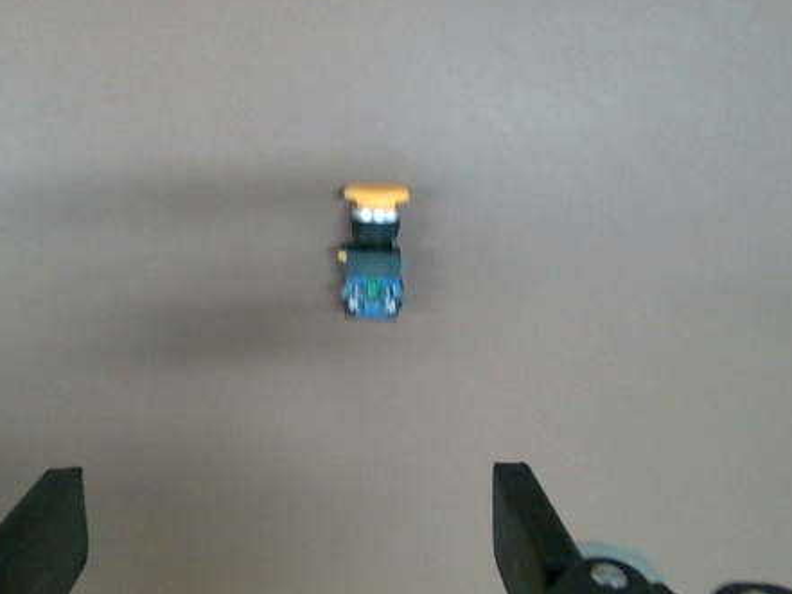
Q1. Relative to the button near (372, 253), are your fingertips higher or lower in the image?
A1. lower

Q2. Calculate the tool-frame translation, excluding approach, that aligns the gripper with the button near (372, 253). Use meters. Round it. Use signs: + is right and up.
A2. +0.04, +0.01

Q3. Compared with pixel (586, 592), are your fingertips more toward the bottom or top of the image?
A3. top

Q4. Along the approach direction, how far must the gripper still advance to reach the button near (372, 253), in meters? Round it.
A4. 0.26

